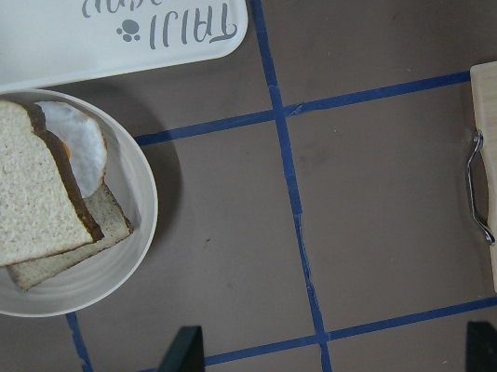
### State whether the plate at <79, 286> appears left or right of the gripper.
left

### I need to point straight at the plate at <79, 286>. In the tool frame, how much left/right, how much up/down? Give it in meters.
left by 0.222 and down by 0.074

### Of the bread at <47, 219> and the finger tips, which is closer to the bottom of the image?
the finger tips

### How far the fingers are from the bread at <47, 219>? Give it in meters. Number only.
0.298

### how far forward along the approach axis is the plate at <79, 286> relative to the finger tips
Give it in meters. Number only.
0.244

